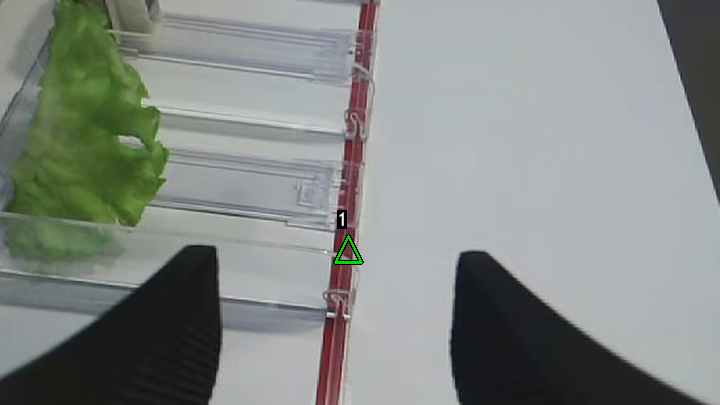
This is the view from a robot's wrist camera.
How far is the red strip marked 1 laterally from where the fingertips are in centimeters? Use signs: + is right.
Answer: +0.3
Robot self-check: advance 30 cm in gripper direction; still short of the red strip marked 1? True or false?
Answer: False
